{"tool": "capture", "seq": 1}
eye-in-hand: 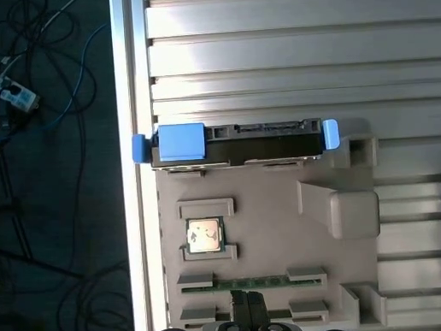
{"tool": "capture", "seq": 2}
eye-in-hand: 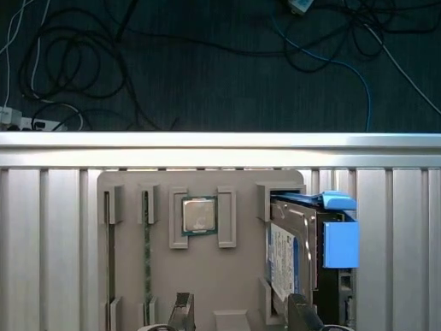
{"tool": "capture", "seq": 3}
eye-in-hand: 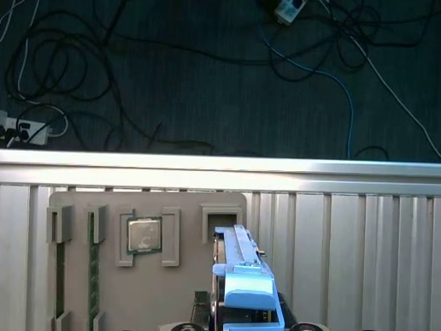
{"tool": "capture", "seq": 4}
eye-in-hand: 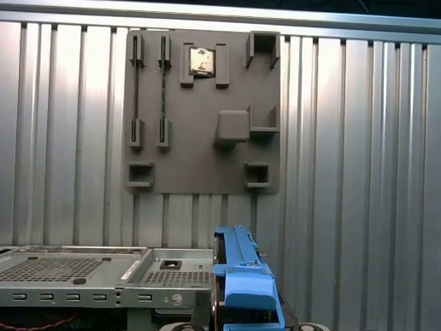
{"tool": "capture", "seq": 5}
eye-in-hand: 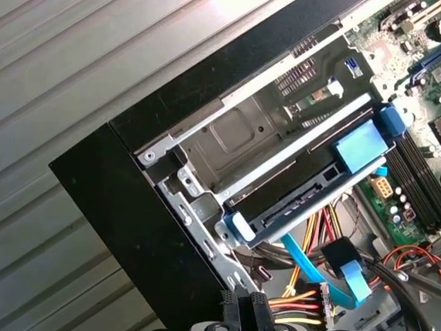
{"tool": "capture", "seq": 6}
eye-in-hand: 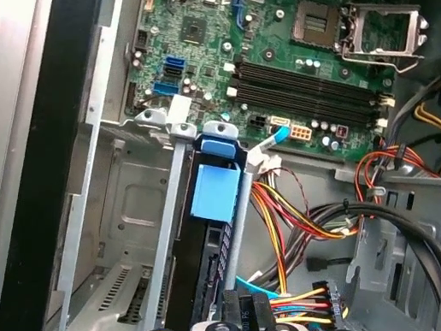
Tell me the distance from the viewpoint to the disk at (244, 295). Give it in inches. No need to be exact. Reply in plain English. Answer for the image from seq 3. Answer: The distance from the camera to the disk at (244, 295) is 5 inches.
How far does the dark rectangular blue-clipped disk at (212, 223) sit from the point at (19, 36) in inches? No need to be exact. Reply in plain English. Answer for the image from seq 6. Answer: A straight line from the point at (19, 36) to the dark rectangular blue-clipped disk at (212, 223) would be 11 inches long.
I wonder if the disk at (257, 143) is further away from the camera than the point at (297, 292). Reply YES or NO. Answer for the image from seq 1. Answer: NO.
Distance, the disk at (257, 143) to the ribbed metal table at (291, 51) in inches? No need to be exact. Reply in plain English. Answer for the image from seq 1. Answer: The 3D distance between the disk at (257, 143) and the ribbed metal table at (291, 51) comes to 8 inches.
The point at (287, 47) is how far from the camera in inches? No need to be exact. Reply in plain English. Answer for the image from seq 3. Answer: The point at (287, 47) is at a depth of 49 inches.
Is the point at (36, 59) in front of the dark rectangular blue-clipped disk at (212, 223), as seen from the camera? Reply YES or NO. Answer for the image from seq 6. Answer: NO.
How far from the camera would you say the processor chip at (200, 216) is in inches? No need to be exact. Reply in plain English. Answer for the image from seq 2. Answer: The processor chip at (200, 216) has a depth from the camera of 13 inches.
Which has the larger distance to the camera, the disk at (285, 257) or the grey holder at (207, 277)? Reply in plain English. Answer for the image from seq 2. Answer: Of the pair the disk at (285, 257) and the grey holder at (207, 277), the one farther out is the grey holder.
